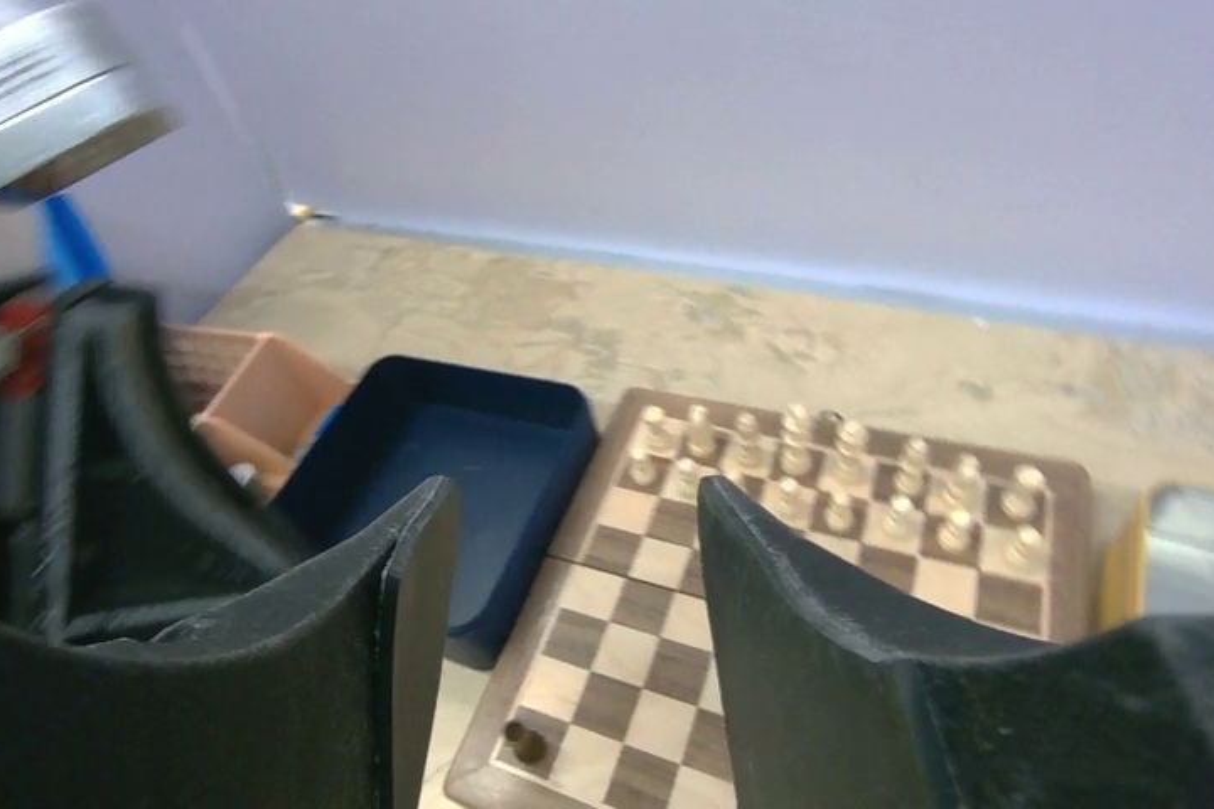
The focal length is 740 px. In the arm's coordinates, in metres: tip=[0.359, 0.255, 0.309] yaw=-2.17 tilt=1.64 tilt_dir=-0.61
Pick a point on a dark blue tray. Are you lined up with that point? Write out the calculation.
Dark blue tray: at (489, 428)
Spot straight below the gripper: below the image
Gap right in the image ≈ -0.135 m
Gap up in the image ≈ 0.284 m
Image right, in the arm's axes = (cos(yaw), sin(yaw)) = (cos(-2.17), sin(-2.17)) = (-0.564, -0.826)
Image up, in the arm's axes = (-sin(yaw), cos(yaw)) = (0.826, -0.564)
Move = gap right · image right + gap up · image up = -0.135 · (-0.564, -0.826) + 0.284 · (0.826, -0.564) = (0.311, -0.049) m
Goal = tip + move = (0.359, 0.255) + (0.311, -0.049) = (0.670, 0.206) m
Length of the move = √(0.311² + (-0.049)²) = 0.315 m
Lined up (within 0.02 m)? 0.315 ≥ 0.02, so no
